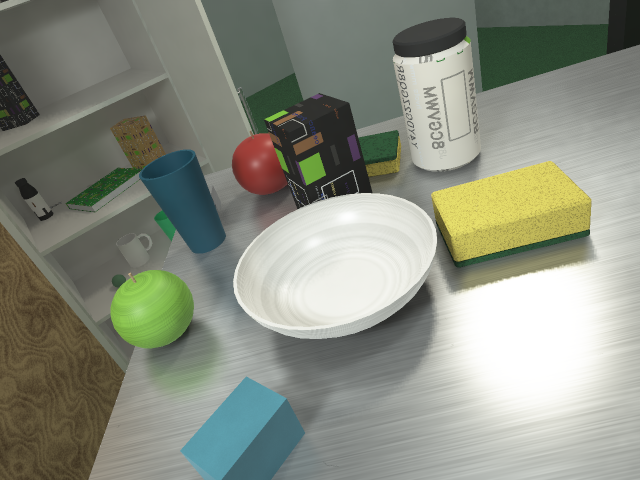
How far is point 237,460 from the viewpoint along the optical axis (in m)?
0.275

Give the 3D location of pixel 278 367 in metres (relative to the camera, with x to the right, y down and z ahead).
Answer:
(-0.033, 0.103, 0.377)

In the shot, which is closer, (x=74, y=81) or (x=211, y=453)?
(x=211, y=453)

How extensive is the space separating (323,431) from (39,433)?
0.636 meters

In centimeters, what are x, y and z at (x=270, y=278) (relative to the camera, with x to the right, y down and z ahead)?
(-4.7, 3.7, 44.4)

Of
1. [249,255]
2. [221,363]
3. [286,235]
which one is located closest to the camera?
[221,363]

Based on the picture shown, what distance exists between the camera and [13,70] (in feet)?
4.407

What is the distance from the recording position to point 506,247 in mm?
397

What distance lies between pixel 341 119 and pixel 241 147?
0.178 m

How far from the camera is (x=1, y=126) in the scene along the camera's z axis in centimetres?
128.1

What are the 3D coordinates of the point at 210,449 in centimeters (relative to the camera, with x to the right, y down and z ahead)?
(-6.7, 12.8, 28.5)

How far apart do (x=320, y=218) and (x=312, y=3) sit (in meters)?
1.911

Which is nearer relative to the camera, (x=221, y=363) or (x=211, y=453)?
(x=211, y=453)

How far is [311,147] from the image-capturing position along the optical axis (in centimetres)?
45.2

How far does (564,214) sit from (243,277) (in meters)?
0.277

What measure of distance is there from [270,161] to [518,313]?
0.341m

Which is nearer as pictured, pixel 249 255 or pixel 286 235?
pixel 249 255

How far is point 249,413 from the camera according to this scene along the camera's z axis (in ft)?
0.979

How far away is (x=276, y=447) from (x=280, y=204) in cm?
34.2

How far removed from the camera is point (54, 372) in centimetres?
80.4

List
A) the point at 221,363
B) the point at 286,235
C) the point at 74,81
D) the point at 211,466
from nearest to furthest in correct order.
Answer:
the point at 211,466 → the point at 221,363 → the point at 286,235 → the point at 74,81

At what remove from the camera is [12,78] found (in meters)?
1.257

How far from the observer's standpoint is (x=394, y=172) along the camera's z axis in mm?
571
